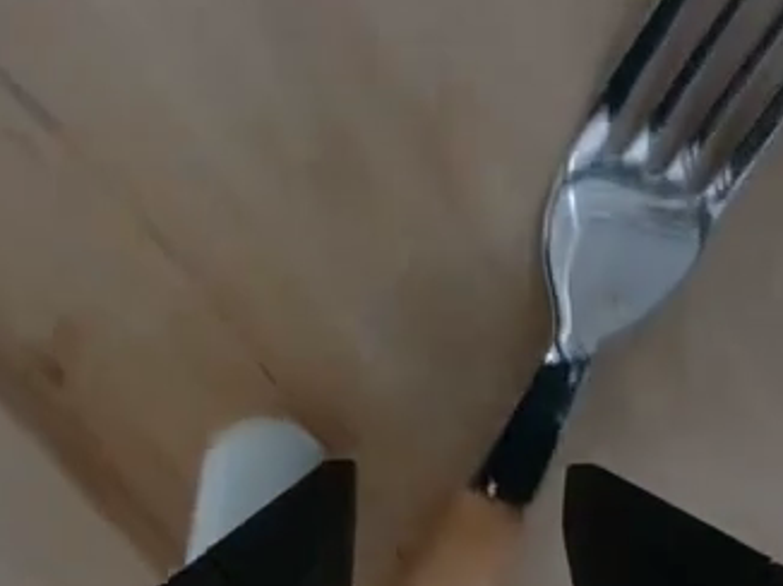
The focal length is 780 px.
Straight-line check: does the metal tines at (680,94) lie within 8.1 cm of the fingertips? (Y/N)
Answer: Y
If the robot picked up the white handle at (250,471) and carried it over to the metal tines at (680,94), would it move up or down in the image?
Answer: up
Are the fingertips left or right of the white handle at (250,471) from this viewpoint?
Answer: right
